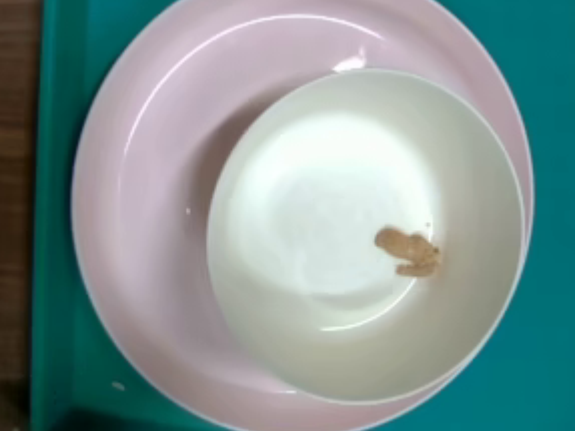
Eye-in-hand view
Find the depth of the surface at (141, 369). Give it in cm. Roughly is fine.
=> about 25 centimeters
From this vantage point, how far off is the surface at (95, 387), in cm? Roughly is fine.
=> about 26 centimeters
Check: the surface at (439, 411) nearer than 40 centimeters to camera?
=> yes
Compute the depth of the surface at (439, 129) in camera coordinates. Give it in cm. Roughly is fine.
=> about 25 centimeters
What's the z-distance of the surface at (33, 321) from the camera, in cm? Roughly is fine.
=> about 24 centimeters
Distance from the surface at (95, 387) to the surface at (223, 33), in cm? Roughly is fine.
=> about 15 centimeters
